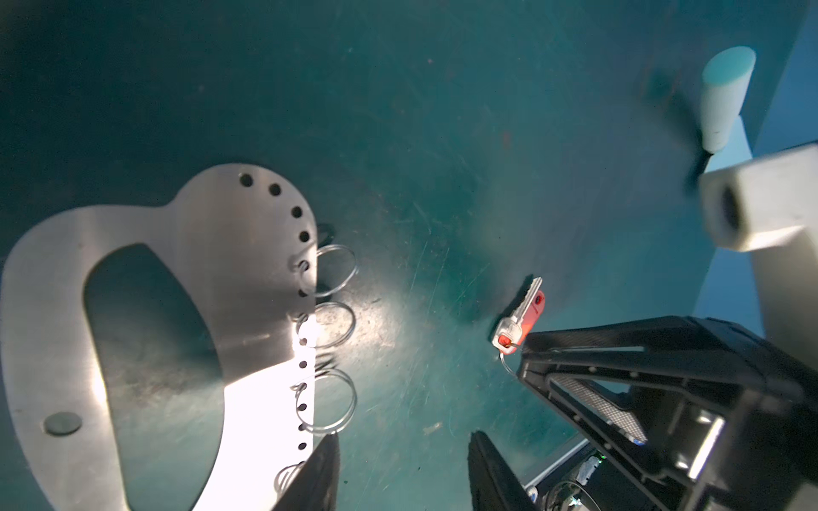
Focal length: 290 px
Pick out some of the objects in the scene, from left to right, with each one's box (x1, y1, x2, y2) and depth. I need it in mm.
- silver metal plate: [0, 164, 317, 511], 95 mm
- metal key ring: [291, 368, 357, 436], 141 mm

